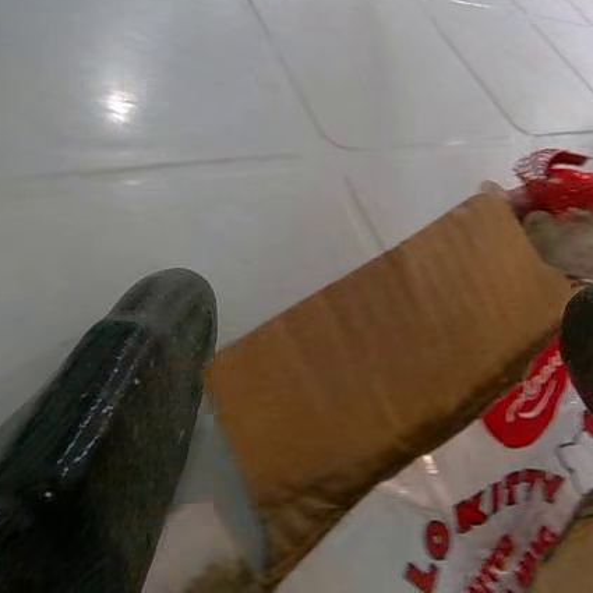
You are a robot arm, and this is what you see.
The span of the cardboard at pixel [377, 369] from edge to edge is 0.04 m.
The image puts the cardboard at pixel [377, 369] at a depth of 0.11 m.
